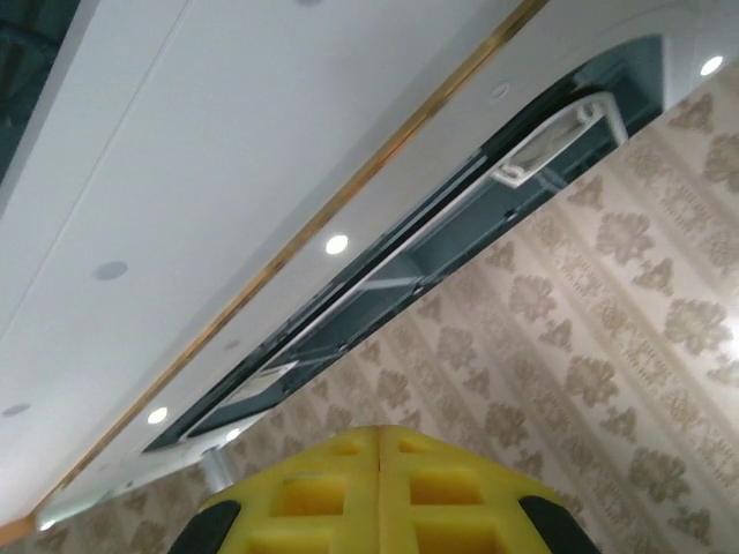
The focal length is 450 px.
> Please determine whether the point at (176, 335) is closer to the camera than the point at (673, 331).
no
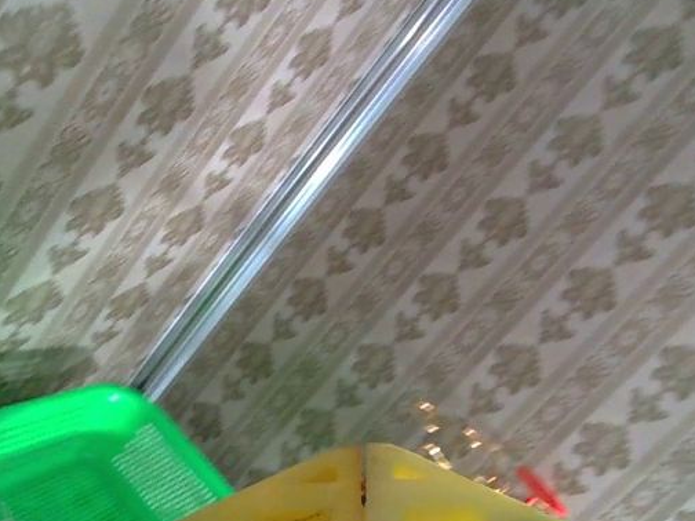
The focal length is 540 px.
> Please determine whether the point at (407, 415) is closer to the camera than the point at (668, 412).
no
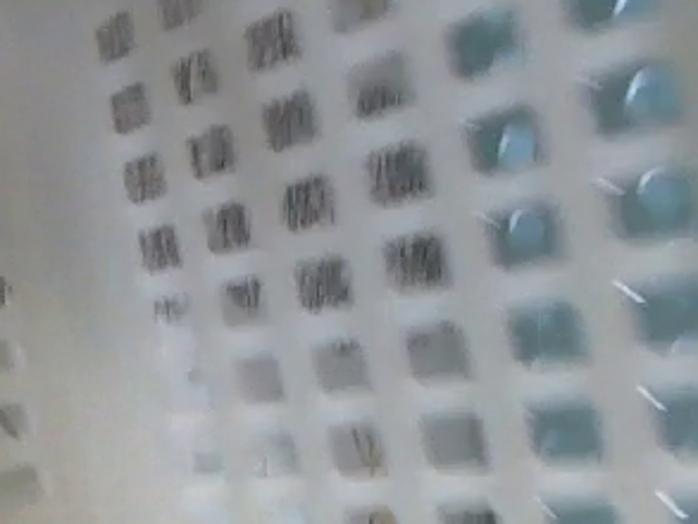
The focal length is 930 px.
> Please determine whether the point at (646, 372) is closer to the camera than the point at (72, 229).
yes
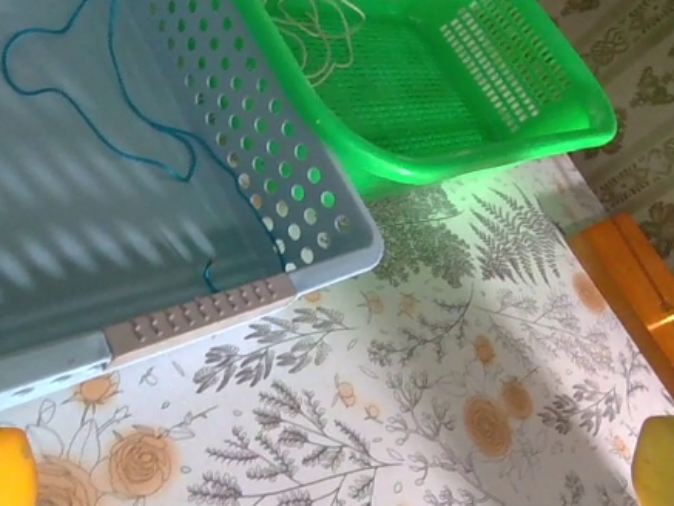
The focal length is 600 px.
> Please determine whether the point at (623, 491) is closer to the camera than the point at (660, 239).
yes
